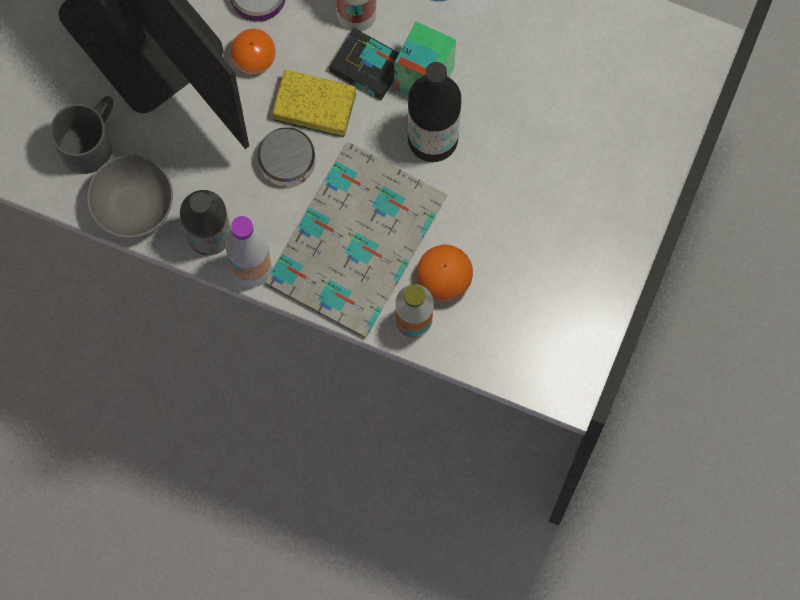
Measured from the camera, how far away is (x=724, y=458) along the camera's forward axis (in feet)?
14.180

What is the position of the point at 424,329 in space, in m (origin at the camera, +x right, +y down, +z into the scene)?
(0.036, 0.043, 3.497)

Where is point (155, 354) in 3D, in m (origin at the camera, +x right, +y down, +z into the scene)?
(-0.444, 0.099, 4.366)

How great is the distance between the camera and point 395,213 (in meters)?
3.561

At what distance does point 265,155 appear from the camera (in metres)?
3.560

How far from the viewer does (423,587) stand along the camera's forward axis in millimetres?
4266

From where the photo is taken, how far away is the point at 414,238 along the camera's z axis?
11.655 ft

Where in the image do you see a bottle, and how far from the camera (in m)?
(434,114), 3.398 m

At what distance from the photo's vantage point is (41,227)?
4.422m

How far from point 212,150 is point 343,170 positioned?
200mm

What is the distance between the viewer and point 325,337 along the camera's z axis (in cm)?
437.4

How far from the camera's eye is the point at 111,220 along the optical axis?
11.684 ft

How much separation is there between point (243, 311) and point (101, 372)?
28.0cm

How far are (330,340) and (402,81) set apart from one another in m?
0.906

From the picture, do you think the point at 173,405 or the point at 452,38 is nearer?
the point at 452,38

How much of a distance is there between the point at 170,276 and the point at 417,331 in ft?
3.334

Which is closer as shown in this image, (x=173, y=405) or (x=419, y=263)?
(x=419, y=263)
